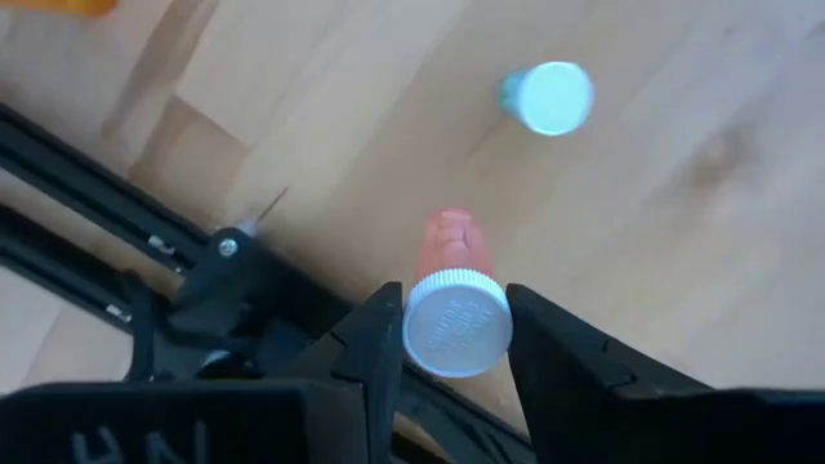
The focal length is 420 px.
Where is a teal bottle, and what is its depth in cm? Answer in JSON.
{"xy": [548, 99], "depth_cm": 15.5}
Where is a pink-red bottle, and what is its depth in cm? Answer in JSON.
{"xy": [454, 309], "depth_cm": 9.3}
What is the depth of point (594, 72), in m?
0.21
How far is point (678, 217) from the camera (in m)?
0.24
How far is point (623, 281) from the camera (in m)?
0.25
